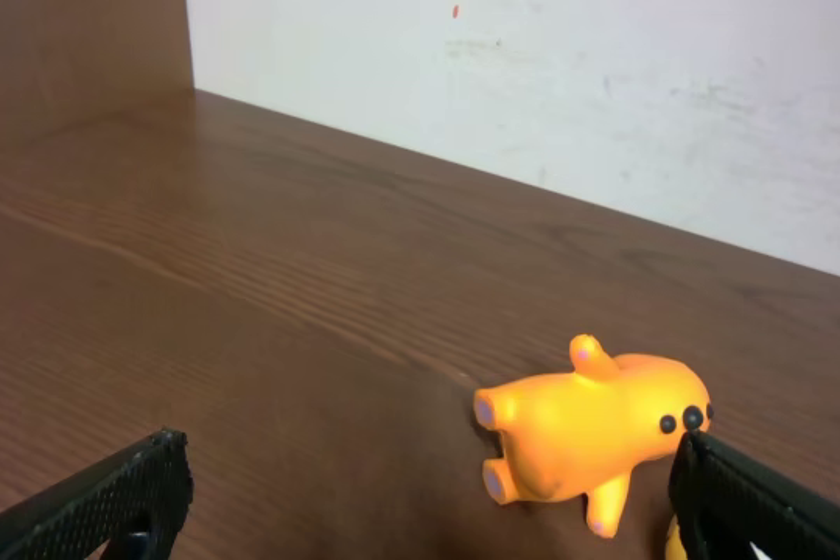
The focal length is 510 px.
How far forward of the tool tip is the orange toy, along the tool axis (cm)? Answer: approx. 12.0cm
